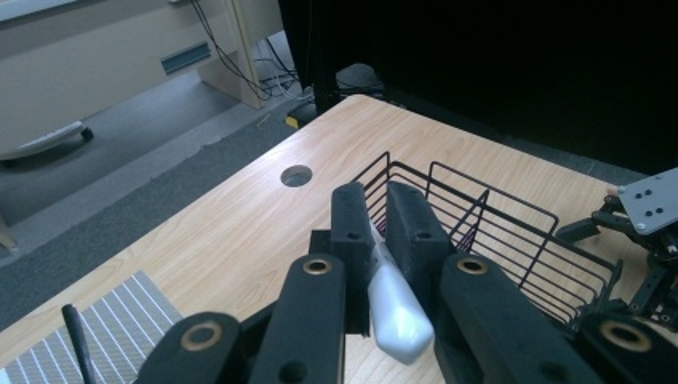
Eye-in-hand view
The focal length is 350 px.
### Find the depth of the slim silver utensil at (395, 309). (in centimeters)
7.1 centimeters

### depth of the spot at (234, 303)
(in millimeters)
396 millimeters

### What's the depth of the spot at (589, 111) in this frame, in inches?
40.9 inches

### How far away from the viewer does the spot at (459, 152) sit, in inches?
21.7 inches

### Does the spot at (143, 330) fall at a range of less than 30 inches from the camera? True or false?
true

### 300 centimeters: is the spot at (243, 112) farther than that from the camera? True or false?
false

